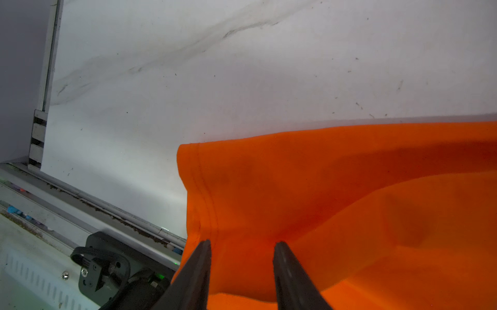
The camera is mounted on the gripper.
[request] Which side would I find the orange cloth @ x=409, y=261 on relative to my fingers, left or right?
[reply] Easy: right.
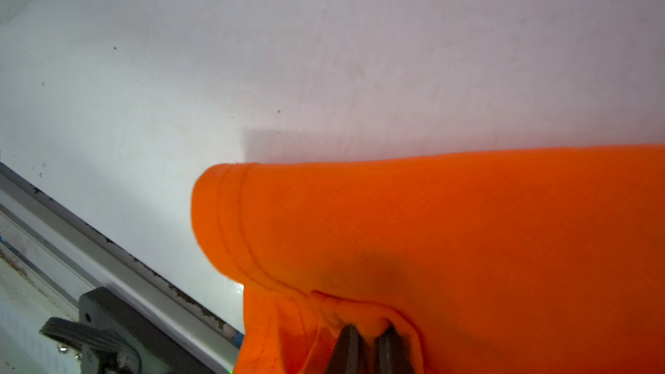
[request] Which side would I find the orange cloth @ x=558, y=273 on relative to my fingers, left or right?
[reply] Easy: right.
